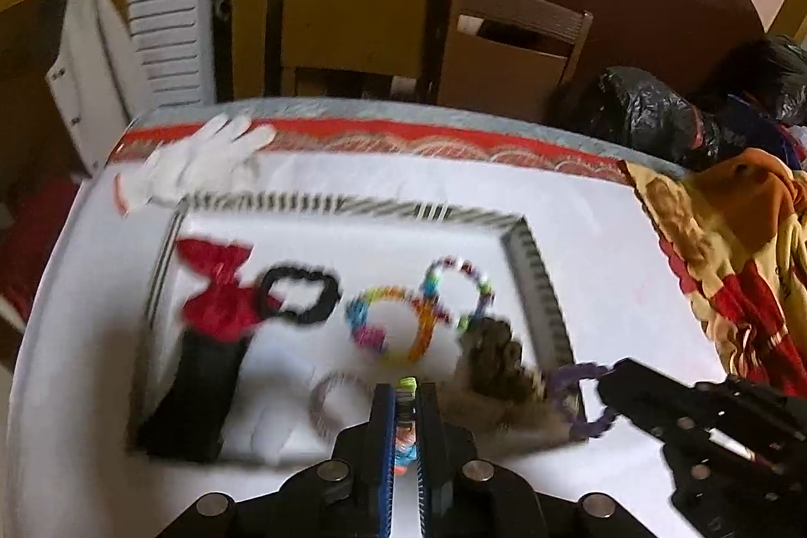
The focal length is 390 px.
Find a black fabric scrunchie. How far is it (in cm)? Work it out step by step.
Pixel: (320, 311)
Edges: (257, 289), (338, 301)
Apparent size = √((338 - 257)² + (301 - 289)²) = 82 px
Physical size ≈ 6.7 cm
Depth = focal length × physical size / apparent size = 390 × 6.7 / 82 = 31.9 cm
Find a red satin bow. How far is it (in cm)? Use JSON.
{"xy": [222, 311], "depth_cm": 25.8}
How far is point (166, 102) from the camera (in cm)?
79.6
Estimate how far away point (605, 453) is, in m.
0.295
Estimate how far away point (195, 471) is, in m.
0.220
